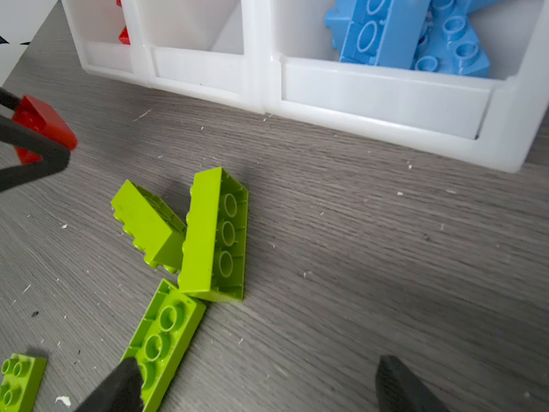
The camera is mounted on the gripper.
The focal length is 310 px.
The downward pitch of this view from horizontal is 56°.
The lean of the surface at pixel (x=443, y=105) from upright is 46°.
